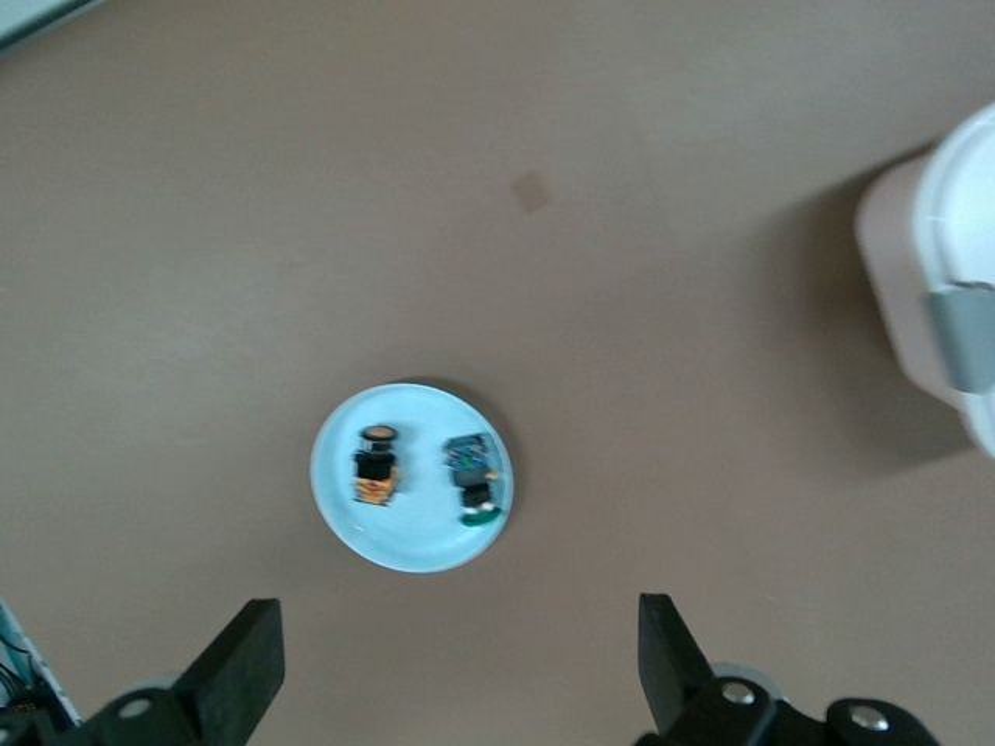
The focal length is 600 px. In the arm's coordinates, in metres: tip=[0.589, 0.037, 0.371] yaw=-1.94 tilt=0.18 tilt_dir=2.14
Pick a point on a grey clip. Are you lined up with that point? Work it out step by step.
Grey clip: pixel (952, 297)
Going straight down, the gripper lands at: (536, 349)
Offset right in the picture ≈ 0.250 m
Offset up in the picture ≈ 0.059 m
Picture right, in the arm's axes = (cos(yaw), sin(yaw)) = (cos(-1.94), sin(-1.94)) = (-0.361, -0.933)
Picture up, in the arm's axes = (-sin(yaw), cos(yaw)) = (0.933, -0.361)
Move = offset right × picture right + offset up × picture up = 0.250 × (-0.361, -0.933) + 0.059 × (0.933, -0.361) = (-0.035, -0.255) m
Goal = tip + move = (0.589, 0.037) + (-0.035, -0.255) = (0.554, -0.218) m
Length of the move = √((-0.035)² + (-0.255)²) = 0.257 m
Lined up (within 0.02 m)? 0.257 ≥ 0.02, so no
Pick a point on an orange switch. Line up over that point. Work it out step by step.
Orange switch: pixel (373, 465)
Going straight down, the gripper lands at: (536, 349)
Offset right in the picture ≈ -0.144 m
Offset up in the picture ≈ -0.099 m
Picture right, in the arm's axes = (cos(yaw), sin(yaw)) = (cos(-1.94), sin(-1.94)) = (-0.361, -0.933)
Picture up, in the arm's axes = (-sin(yaw), cos(yaw)) = (0.933, -0.361)
Move = offset right × picture right + offset up × picture up = -0.144 × (-0.361, -0.933) + (-0.099) × (0.933, -0.361) = (-0.040, 0.170) m
Goal = tip + move = (0.589, 0.037) + (-0.040, 0.170) = (0.549, 0.207) m
Length of the move = √((-0.040)² + 0.170²) = 0.175 m
Lined up already (within 0.02 m)? 0.175 ≥ 0.02, so no
